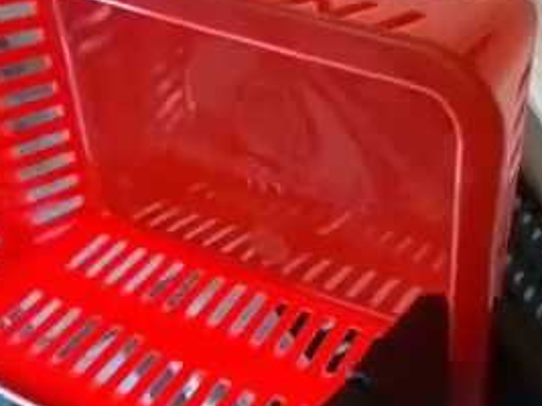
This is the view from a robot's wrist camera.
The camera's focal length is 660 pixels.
depth reading for the surface at (210, 303): 6.9 inches
the surface at (181, 220) distance from lens: 7.4 inches
distance between the surface at (181, 220) and the surface at (210, 303): 1.0 inches
the surface at (423, 72) distance from the surface at (356, 218): 3.7 inches
